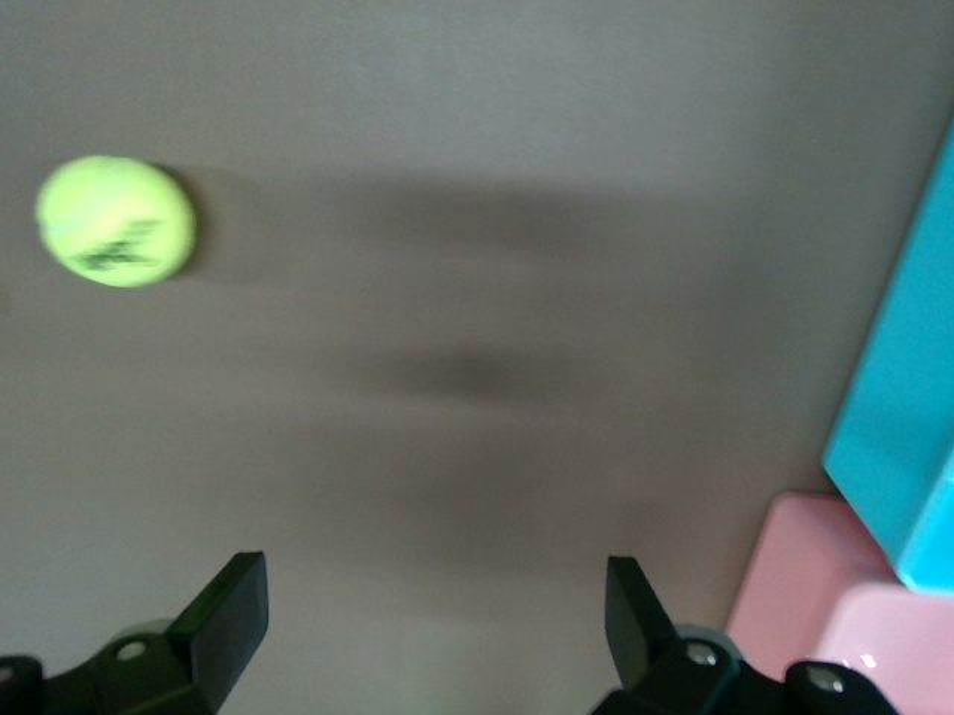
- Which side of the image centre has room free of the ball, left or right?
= right
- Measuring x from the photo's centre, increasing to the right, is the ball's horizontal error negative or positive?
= negative
